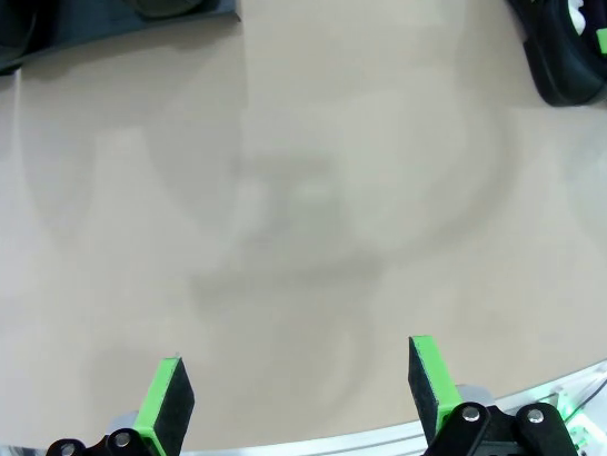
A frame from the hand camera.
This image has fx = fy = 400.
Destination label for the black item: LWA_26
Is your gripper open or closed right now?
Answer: Open
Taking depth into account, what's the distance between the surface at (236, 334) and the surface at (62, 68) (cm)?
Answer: 29.7 centimetres.
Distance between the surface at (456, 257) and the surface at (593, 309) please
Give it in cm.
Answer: 21.2 centimetres.
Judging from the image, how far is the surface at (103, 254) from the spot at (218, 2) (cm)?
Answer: 23.2 centimetres.
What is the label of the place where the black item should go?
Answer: LWA_26
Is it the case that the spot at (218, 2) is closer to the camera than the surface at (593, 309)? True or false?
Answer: True.
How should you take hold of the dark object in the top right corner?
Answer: Gently, by its outer edge
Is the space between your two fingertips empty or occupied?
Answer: Empty
